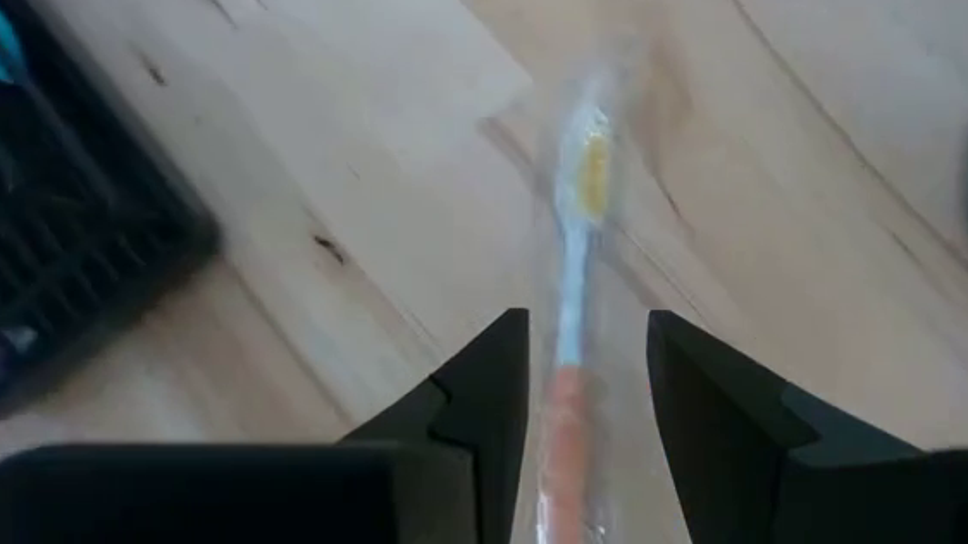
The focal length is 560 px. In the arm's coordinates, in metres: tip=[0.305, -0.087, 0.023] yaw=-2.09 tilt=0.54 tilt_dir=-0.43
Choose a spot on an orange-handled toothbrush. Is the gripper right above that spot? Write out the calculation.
Orange-handled toothbrush: at (570, 296)
Going straight down, the gripper lands at: (583, 331)
Offset right in the picture ≈ -0.003 m
Offset up in the picture ≈ 0.009 m
Picture right, in the arm's axes = (cos(yaw), sin(yaw)) = (cos(-2.09), sin(-2.09)) = (-0.496, -0.868)
Picture up, in the arm's axes = (-sin(yaw), cos(yaw)) = (0.868, -0.496)
Move = offset right · picture right + offset up · picture up = -0.003 · (-0.496, -0.868) + 0.009 · (0.868, -0.496) = (0.009, -0.002) m
Goal = tip + move = (0.305, -0.087) + (0.009, -0.002) = (0.314, -0.089) m
Distance to move = √(0.009² + (-0.002)²) = 0.009 m
Lined up (within 0.02 m)? 0.009 < 0.02, so yes
